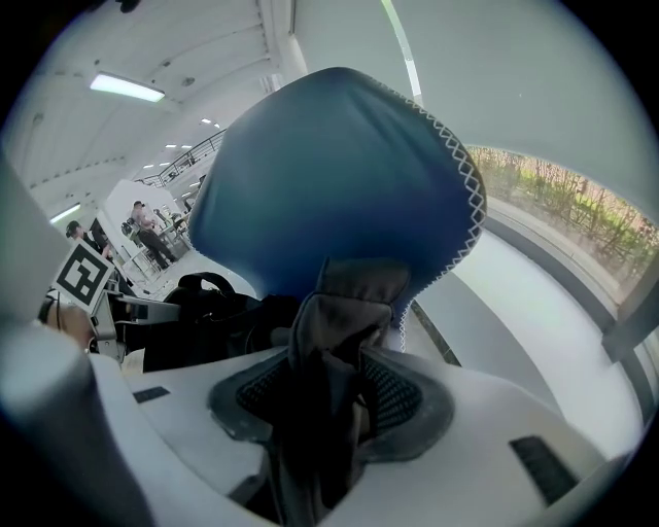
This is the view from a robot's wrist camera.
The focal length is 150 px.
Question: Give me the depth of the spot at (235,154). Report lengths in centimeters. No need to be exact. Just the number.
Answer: 20

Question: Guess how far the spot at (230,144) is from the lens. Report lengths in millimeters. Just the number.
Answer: 190

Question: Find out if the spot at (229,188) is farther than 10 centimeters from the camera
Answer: Yep.

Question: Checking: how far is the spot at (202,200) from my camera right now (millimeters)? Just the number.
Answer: 237

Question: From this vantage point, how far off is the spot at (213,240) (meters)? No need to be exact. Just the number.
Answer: 0.27

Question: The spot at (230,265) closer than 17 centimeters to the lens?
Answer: Nope.

